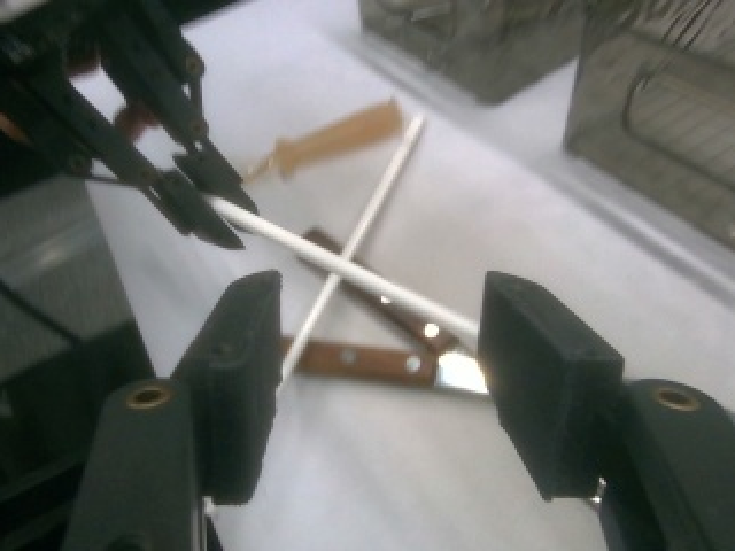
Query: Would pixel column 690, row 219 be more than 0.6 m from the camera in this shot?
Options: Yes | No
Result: No
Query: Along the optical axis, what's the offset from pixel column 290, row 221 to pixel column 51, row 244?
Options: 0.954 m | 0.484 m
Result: 0.954 m
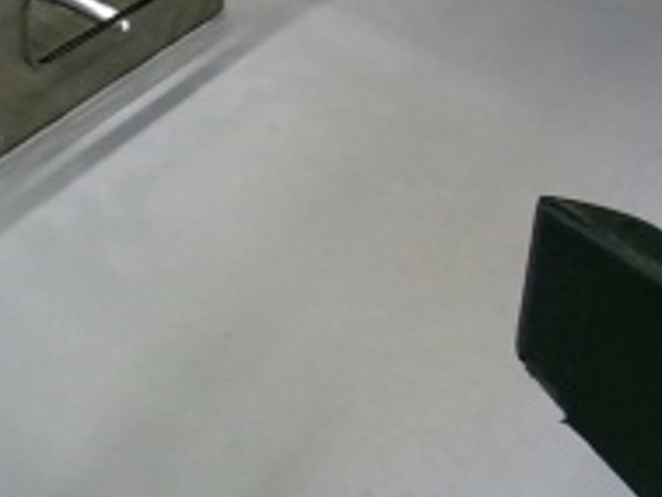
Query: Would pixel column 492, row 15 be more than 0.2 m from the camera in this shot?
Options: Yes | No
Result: Yes
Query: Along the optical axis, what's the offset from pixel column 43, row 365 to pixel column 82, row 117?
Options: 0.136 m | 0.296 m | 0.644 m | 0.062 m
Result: 0.062 m
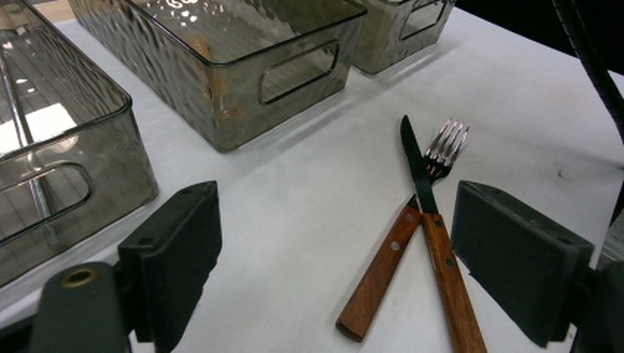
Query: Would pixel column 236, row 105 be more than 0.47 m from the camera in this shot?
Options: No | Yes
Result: No
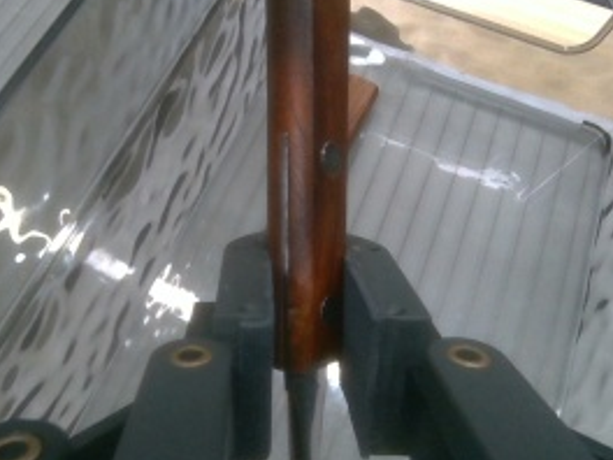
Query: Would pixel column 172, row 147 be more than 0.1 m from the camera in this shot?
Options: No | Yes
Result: Yes
